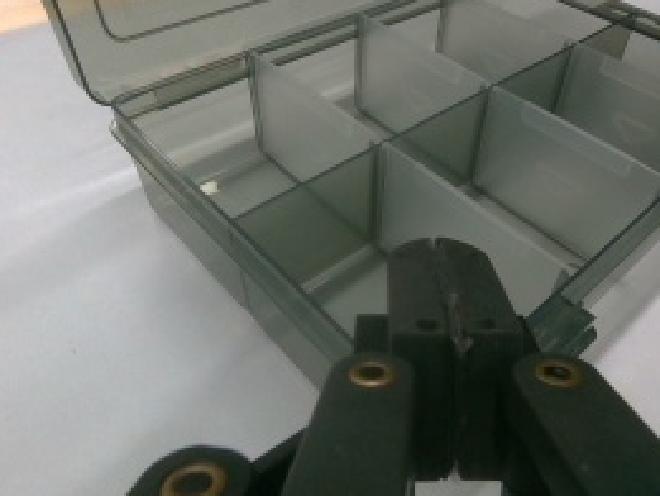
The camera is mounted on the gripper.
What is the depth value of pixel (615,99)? 189 mm
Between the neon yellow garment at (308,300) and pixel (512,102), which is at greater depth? I don't see a neon yellow garment.
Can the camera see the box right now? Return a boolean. true
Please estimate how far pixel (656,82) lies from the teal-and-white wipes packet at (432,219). The camera can't see the teal-and-white wipes packet from here.
